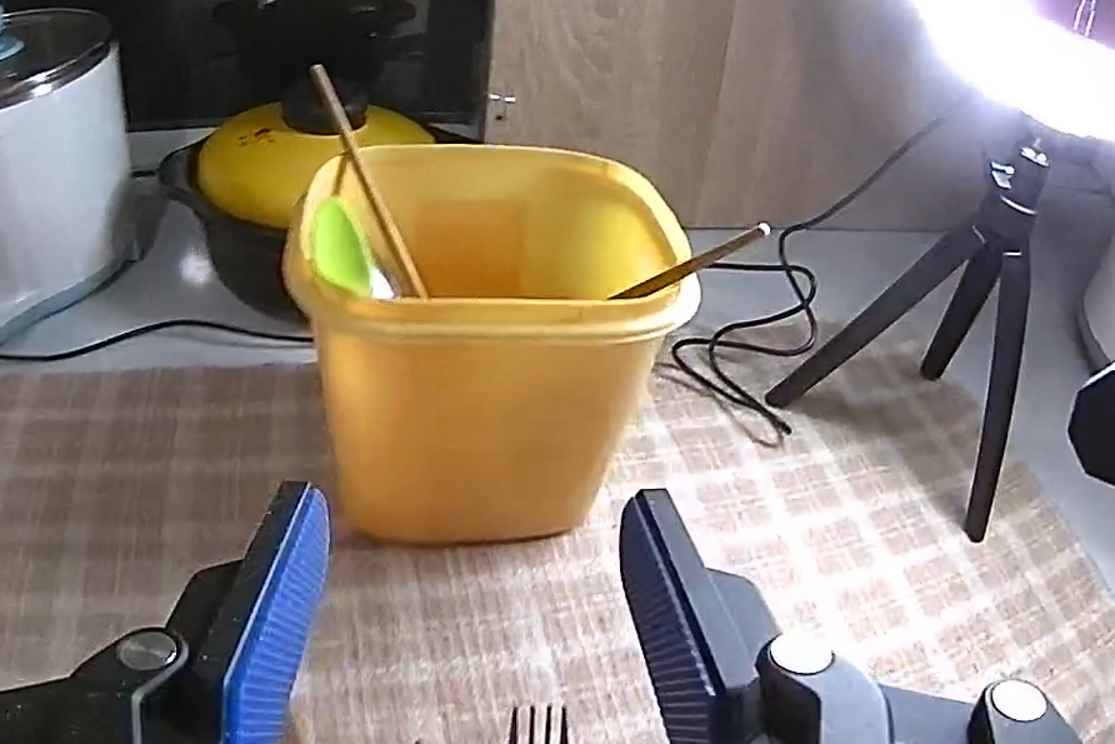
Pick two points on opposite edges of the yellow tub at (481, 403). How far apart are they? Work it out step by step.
True size ≈ 16.9 cm
Edges: (487, 146), (497, 539)
Size in pixels = √((497 - 487)² + (539 - 146)²) = 393 px
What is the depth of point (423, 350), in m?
0.25
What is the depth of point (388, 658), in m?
0.28
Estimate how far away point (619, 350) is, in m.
0.26
